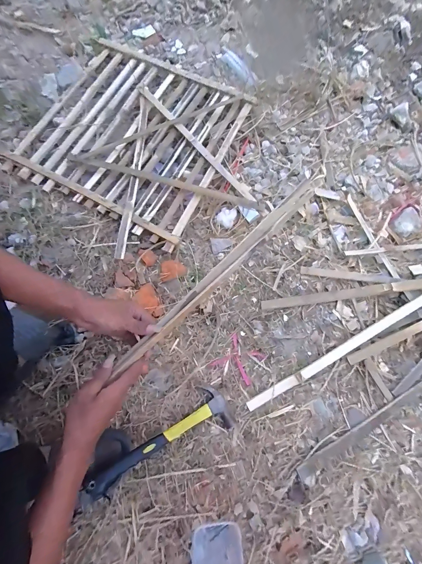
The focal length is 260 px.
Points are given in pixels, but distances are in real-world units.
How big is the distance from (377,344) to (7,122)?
3.535ft

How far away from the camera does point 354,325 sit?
0.60 metres

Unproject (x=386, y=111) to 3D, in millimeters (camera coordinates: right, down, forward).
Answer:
(523, -509, 767)

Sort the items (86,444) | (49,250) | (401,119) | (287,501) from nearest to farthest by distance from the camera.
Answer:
(86,444) → (287,501) → (49,250) → (401,119)

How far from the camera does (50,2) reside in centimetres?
83.0

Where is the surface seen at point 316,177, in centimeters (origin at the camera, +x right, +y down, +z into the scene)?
(28.1, -28.0, 68.6)

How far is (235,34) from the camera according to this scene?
811 mm

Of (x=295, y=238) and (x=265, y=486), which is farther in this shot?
(x=295, y=238)

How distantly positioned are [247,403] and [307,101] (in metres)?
0.83

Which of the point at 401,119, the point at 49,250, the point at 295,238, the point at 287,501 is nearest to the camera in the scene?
the point at 287,501

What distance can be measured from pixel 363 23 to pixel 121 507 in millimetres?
1448

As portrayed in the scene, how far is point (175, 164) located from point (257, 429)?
0.65m

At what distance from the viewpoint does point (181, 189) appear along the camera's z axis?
64.8cm

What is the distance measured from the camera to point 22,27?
78.8 cm

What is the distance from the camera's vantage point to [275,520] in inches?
18.02

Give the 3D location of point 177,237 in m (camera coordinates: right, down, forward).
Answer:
(-0.079, -0.104, 0.600)

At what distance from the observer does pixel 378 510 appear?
0.47 meters

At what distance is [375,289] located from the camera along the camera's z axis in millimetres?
599

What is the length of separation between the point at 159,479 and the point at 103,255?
468mm

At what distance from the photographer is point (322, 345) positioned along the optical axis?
582mm

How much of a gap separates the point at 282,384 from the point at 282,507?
0.680 ft

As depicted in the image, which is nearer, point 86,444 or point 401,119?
point 86,444

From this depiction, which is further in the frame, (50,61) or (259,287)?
(50,61)
